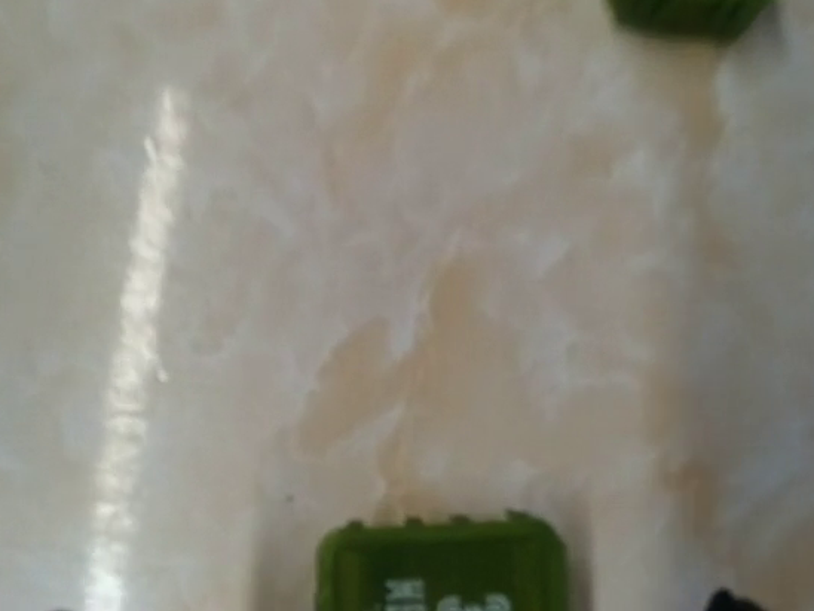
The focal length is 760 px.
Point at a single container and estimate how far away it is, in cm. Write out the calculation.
Location: (441, 565)
Endpoints: (317, 561), (568, 561)
Apparent size = 568 - 317 = 251 px
Actual size: about 4.1 cm
Depth = focal length * actual size / apparent size = 760 * 4.1 / 251 = 12.4 cm
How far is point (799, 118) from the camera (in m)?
0.168
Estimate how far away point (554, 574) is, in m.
0.117
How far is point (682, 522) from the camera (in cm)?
14.2
